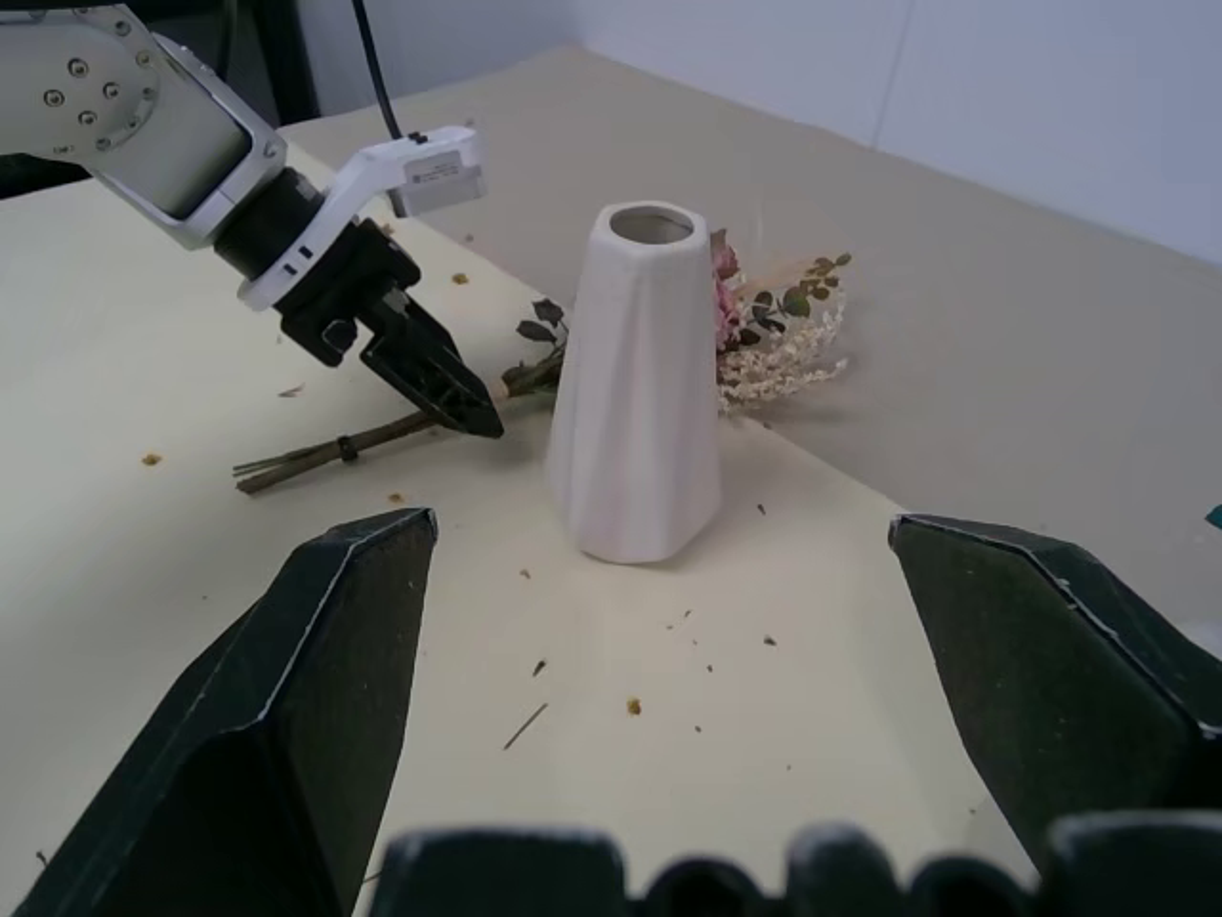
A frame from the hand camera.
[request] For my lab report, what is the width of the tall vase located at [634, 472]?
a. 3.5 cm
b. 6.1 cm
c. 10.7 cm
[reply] b
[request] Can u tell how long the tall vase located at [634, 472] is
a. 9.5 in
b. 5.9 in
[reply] b
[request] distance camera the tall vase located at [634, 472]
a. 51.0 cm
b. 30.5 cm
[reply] b
